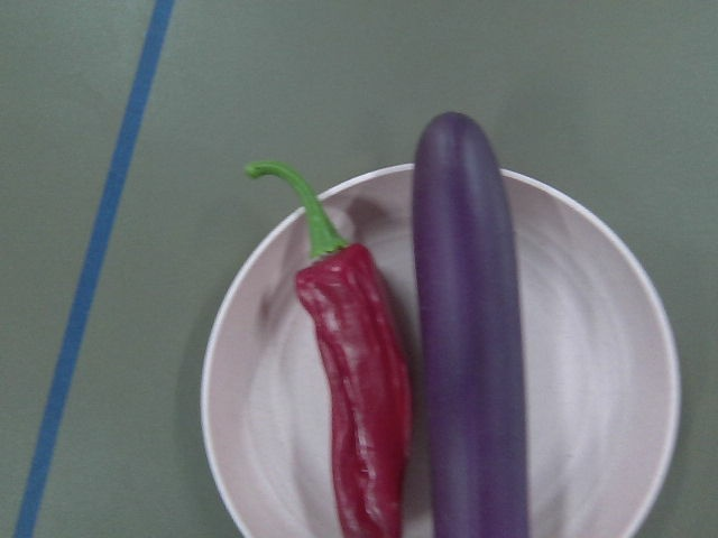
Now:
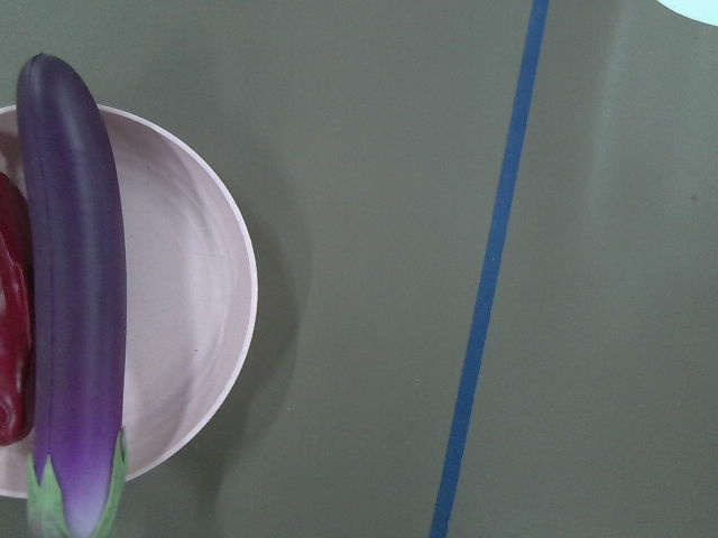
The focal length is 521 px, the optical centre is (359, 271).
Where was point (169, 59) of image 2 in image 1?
[528, 98]
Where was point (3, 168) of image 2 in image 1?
[350, 234]
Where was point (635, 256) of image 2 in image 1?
out of view
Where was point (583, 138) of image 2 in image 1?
out of view
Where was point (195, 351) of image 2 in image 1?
[569, 456]
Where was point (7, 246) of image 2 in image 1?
[387, 337]
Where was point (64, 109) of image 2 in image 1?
[477, 179]
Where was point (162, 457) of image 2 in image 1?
out of view
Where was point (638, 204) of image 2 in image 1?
out of view
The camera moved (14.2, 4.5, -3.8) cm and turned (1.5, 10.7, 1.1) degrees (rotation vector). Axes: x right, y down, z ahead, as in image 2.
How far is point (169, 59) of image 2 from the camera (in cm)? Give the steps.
In image 1: (528, 98)
Lens distortion: small
Corrected for the turn = (528, 98) rotated by (-1.5, -10.7, -1.1) degrees = (422, 118)
Disparity in x = 422 - 169 = 253 px
Pixels from centre = 422 - 359 = 63 px
Depth = (focal length * move right - pixels from centre * move ahead) / disparity = (521 * 14.2 - 63 * (-3.8)) / 253 = (7398.2 - (-239.4)) / 253 = 7637.6 / 253 = 30.2 cm
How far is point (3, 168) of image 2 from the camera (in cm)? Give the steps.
In image 1: (350, 234)
Lens distortion: small
Corrected for the turn = (350, 234) rotated by (-1.5, -10.7, -1.1) degrees = (251, 248)
Disparity in x = 251 - 3 = 248 px
Pixels from centre = 251 - 359 = -108 px
Depth = (focal length * move right - pixels from centre * move ahead) / disparity = (521 * 14.2 - (-108) * (-3.8)) / 248 = (7398.2 - 410.4) / 248 = 6987.8 / 248 = 28.2 cm
